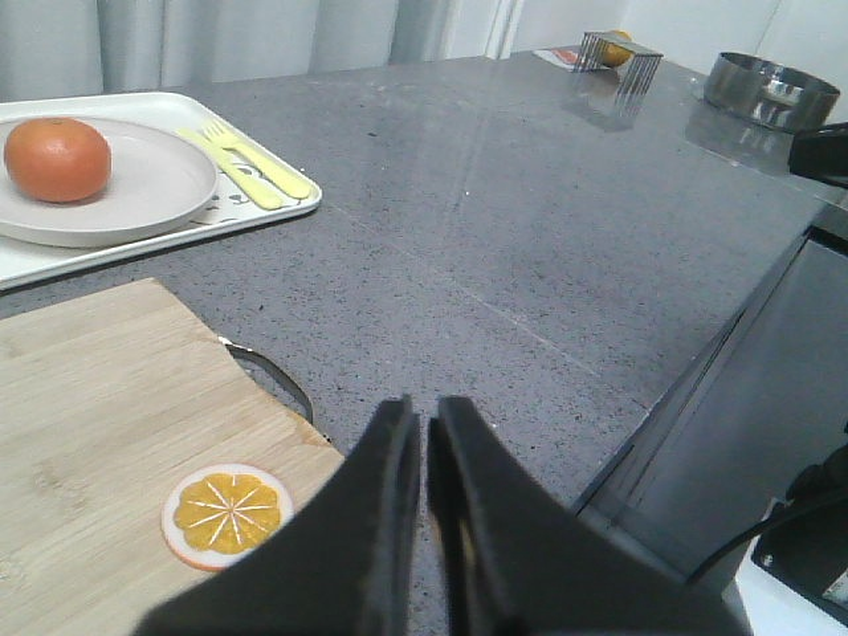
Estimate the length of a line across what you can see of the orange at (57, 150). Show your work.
Physical size ≈ 6.4 cm
Edges: (57, 117), (57, 202)
Size in the image = 202 − 117 = 85 px
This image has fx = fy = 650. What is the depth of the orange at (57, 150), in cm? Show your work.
Depth = focal length × physical size / size in the image = 650 × 6.4 / 85 = 48.9 cm
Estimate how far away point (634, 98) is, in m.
1.207
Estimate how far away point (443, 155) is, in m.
0.779
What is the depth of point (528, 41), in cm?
132.7
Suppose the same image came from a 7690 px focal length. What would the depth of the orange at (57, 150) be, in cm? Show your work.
Depth = focal length × physical size / size in the image = 7690 × 6.4 / 85 = 579.0 cm
